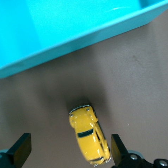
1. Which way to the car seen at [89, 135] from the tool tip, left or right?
right
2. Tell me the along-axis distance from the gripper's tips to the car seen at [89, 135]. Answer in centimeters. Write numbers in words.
five centimetres
